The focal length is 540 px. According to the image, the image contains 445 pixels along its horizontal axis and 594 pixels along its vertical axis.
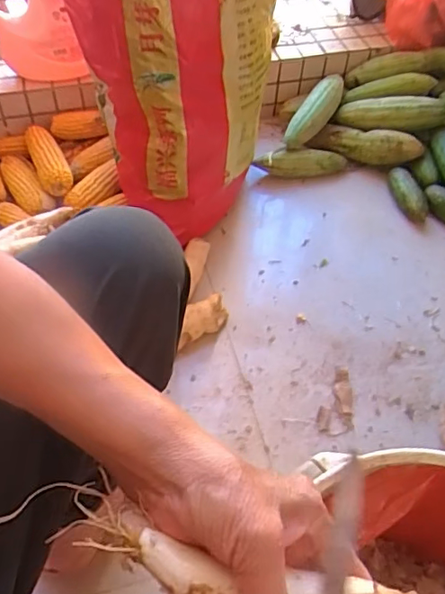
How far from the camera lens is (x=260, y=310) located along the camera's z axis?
0.87 meters

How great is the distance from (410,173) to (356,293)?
31.1 cm

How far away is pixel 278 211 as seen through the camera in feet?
3.38

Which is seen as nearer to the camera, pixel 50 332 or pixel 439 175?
pixel 50 332

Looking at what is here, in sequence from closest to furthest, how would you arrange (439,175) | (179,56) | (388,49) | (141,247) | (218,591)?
1. (218,591)
2. (141,247)
3. (179,56)
4. (439,175)
5. (388,49)

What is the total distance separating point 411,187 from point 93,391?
871 millimetres

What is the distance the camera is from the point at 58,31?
89.2 cm

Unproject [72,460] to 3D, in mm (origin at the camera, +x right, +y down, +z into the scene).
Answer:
(-92, 99, 339)

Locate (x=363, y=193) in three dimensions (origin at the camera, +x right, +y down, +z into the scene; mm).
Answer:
(276, -204, 1044)

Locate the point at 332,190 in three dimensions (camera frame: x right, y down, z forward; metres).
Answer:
(0.219, -0.213, 1.062)

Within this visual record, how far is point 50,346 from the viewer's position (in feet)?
0.96

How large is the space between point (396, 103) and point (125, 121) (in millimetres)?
592

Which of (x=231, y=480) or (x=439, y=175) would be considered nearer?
(x=231, y=480)

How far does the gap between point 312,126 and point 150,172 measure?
0.41 m

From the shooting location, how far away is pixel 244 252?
948 millimetres

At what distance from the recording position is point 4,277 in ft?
0.96

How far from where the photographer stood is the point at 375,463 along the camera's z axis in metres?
0.43

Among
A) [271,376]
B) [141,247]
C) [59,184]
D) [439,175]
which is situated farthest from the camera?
[439,175]

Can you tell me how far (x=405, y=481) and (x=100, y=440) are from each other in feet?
0.84

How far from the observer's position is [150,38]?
2.238 feet

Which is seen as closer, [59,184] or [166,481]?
[166,481]

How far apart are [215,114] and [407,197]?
0.43 metres

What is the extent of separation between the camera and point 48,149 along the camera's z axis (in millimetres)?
926
